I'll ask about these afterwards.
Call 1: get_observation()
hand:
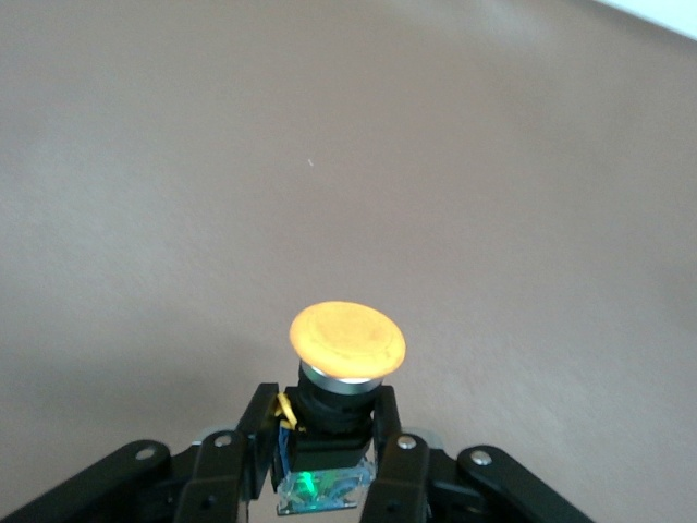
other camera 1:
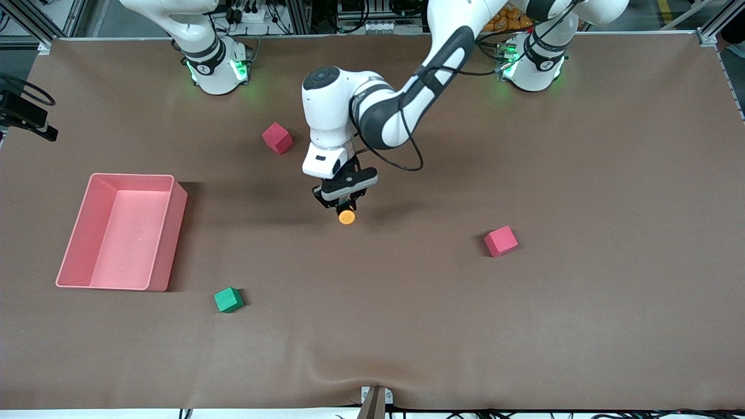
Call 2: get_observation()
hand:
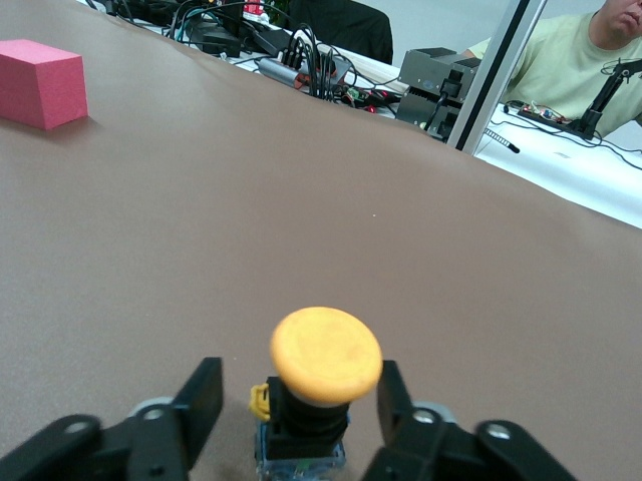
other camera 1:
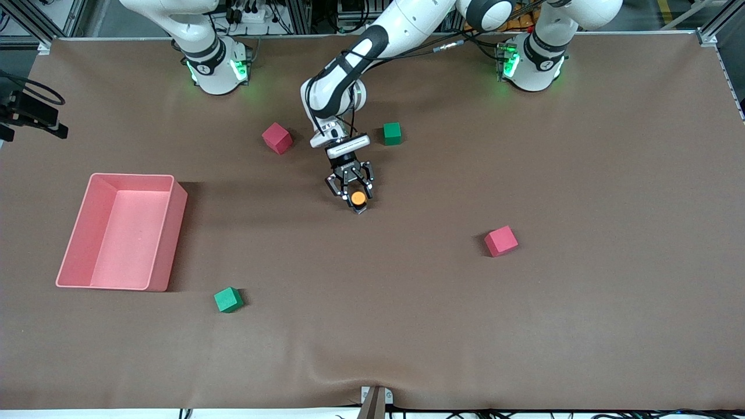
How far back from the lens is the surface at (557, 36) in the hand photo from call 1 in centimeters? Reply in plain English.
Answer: Approximately 40.6 centimetres.
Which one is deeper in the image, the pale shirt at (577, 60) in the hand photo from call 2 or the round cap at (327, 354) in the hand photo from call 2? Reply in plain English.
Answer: the pale shirt
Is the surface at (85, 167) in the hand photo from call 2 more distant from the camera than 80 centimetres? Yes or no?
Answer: No.
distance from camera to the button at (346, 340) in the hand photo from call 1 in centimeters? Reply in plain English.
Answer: The depth is 13.6 centimetres.
